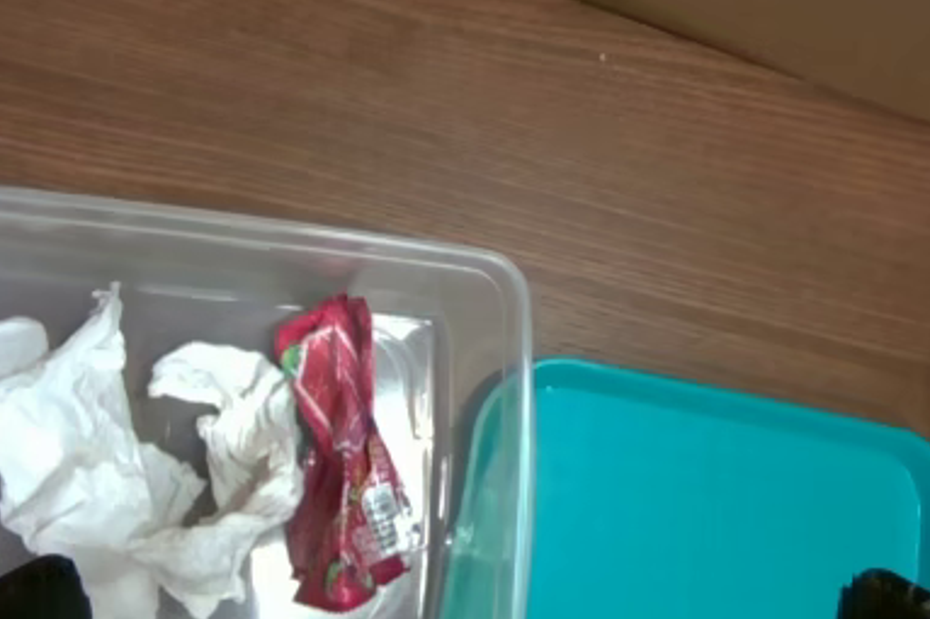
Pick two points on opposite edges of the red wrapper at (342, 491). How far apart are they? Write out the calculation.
Physical span ≈ 12.9 cm
Endpoints: (313, 311), (361, 604)
Apparent span = √((361 − 313)² + (604 − 311)²) = 297 px
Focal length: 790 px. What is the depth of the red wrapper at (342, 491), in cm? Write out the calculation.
Depth = focal length × physical span ÷ apparent span = 790 × 12.9 ÷ 297 = 34.3 cm
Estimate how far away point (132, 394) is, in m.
0.347
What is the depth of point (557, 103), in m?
0.453
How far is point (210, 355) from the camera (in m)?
0.351
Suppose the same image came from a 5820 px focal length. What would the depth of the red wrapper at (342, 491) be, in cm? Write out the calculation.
Depth = focal length × physical span ÷ apparent span = 5820 × 12.9 ÷ 297 = 252.8 cm
